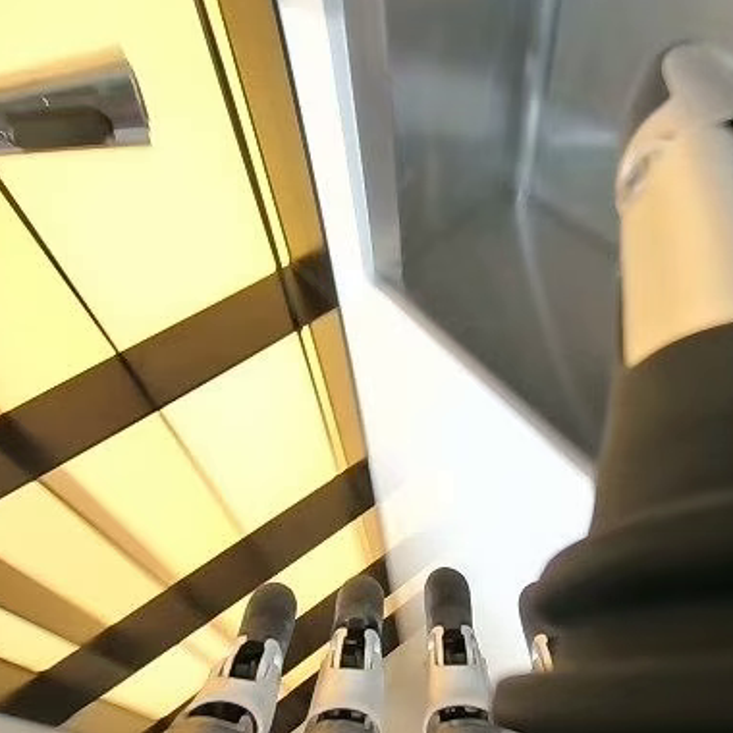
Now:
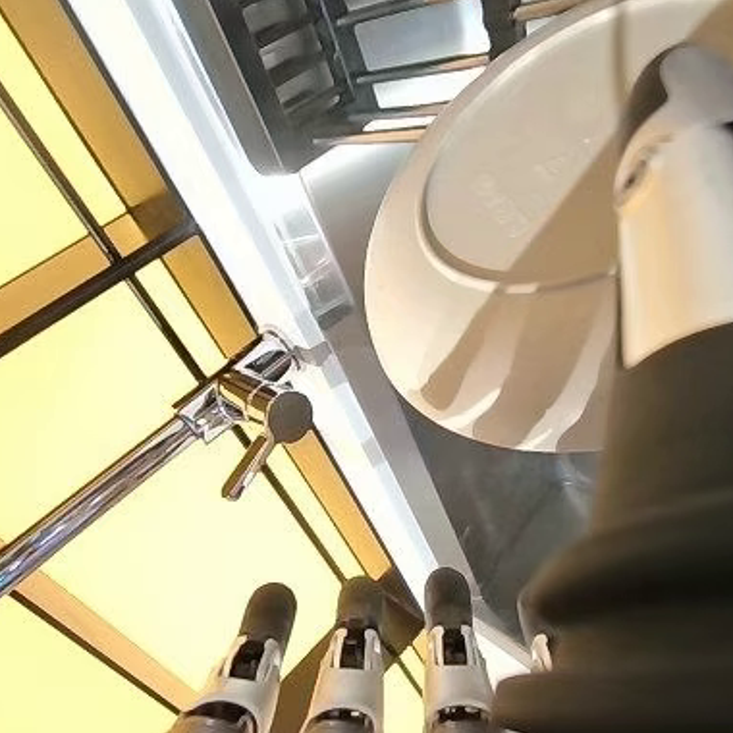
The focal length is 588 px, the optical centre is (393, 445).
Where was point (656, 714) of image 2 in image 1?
on the gripper
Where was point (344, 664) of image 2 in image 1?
on the gripper
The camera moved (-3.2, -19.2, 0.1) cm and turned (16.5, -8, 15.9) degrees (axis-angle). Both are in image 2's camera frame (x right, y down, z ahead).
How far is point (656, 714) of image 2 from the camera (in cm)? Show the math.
Same point in image 1: it moves with the camera, so can't triangulate
Estimated depth ≈ 4.6 cm
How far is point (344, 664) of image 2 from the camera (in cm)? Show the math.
Same point in image 1: it moves with the camera, so can't triangulate
Estimated depth ≈ 10.5 cm
